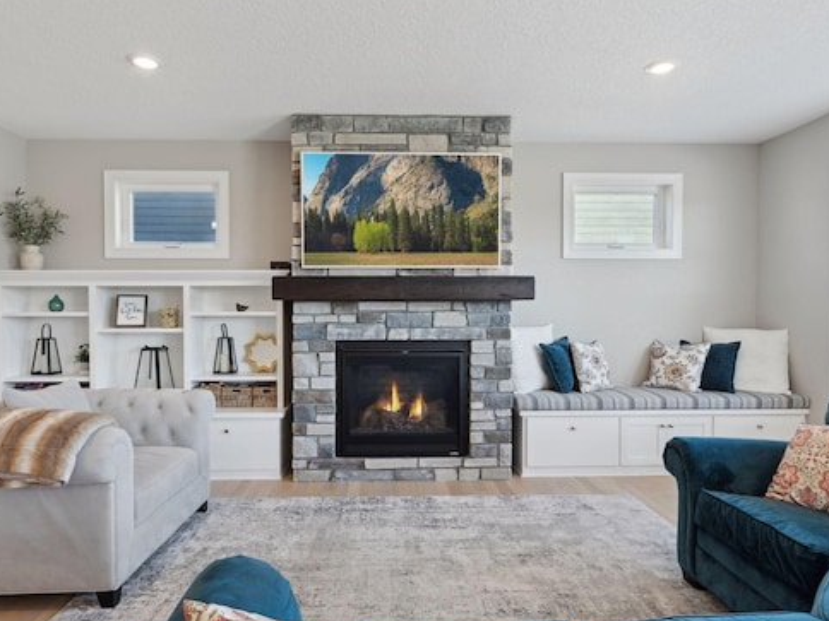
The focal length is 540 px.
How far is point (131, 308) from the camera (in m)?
4.223
